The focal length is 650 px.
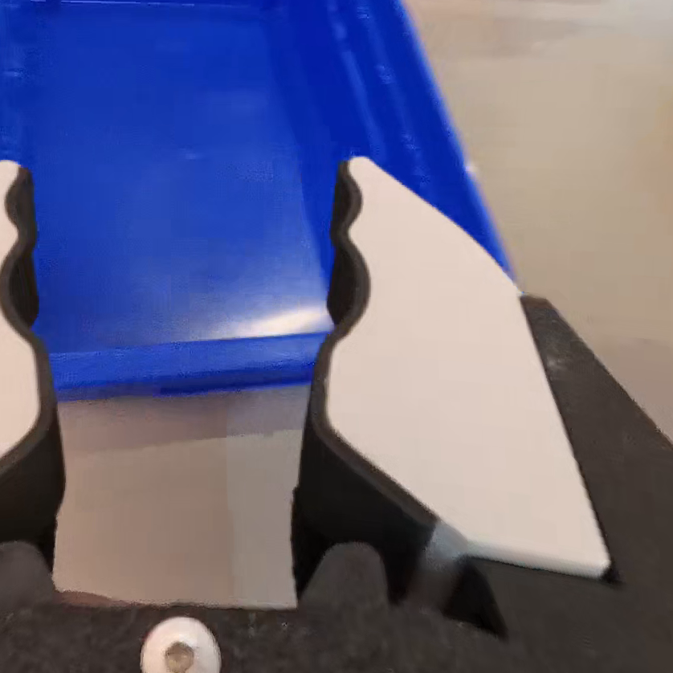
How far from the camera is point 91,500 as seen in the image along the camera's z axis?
0.292 m

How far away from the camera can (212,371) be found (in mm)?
282

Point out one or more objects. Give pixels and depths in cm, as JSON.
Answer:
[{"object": "blue box", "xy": [171, 108], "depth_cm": 37.6}]

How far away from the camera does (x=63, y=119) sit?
0.346 metres

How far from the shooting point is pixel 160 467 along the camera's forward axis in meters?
0.308

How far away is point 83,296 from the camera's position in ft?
1.045
